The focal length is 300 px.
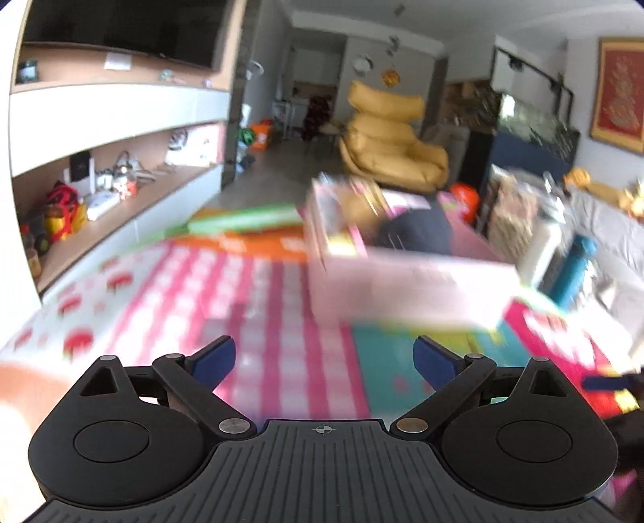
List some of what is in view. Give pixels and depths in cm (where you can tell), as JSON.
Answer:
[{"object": "black plush", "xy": [418, 233], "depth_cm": 25.7}, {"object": "box", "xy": [402, 281], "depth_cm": 23.8}, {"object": "yellow armchair", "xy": [390, 149]}]

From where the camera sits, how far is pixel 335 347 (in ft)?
0.746

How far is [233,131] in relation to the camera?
6.797 feet

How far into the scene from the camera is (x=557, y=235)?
1.716 ft

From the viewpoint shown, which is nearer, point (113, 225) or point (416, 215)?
point (416, 215)

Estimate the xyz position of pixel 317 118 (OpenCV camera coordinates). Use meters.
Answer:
(-0.086, -1.936, 3.636)

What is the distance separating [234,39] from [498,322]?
7.132 feet

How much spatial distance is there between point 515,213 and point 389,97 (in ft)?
5.850

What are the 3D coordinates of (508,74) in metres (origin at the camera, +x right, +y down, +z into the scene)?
(2.238, -2.316, 2.574)

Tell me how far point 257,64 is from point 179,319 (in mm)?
2974

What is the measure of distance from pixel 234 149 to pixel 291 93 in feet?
12.101

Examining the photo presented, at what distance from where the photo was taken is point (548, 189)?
0.674 m

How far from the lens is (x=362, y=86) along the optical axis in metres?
2.074

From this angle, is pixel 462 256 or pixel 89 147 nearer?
pixel 462 256

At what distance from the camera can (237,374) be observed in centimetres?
18.7

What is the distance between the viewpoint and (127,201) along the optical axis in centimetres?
106.9

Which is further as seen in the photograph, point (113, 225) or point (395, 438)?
point (113, 225)

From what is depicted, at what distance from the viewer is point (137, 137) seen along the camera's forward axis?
4.238 ft
